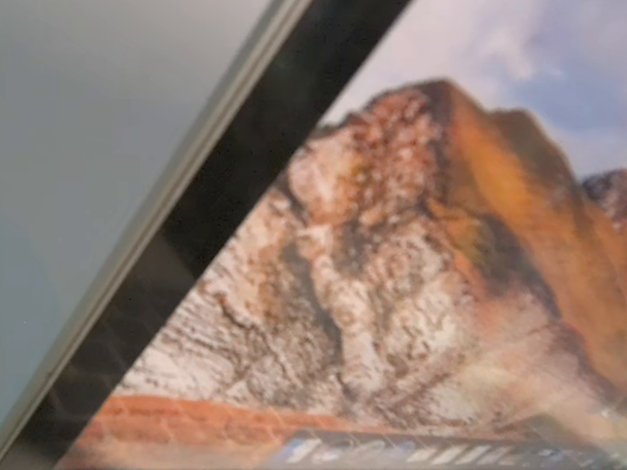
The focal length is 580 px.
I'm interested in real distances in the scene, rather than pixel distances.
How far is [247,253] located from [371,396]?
0.053 meters

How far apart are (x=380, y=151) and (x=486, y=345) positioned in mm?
61

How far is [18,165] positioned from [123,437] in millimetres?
74

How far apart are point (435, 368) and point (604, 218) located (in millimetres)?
35

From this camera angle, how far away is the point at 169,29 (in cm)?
19.4

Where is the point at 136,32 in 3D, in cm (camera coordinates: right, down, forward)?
(-5.7, -6.1, 18.1)

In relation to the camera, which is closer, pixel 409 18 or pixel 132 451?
pixel 409 18

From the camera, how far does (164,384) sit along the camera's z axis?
82mm

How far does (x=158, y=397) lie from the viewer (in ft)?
0.274

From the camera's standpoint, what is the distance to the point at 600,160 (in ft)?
0.309

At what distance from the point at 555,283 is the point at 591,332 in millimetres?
28

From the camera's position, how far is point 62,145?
0.461 feet

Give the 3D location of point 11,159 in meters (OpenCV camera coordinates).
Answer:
(-0.073, -0.017, 0.127)

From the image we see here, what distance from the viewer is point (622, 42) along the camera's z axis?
80 millimetres

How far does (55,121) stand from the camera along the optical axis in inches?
5.60

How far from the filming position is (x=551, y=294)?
0.117 m

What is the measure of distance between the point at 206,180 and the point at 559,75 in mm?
43

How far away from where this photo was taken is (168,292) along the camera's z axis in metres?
0.070

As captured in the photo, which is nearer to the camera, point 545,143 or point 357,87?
point 357,87

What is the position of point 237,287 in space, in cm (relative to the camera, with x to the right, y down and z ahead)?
(-1.0, 0.7, 7.5)

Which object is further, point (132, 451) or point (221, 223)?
point (132, 451)
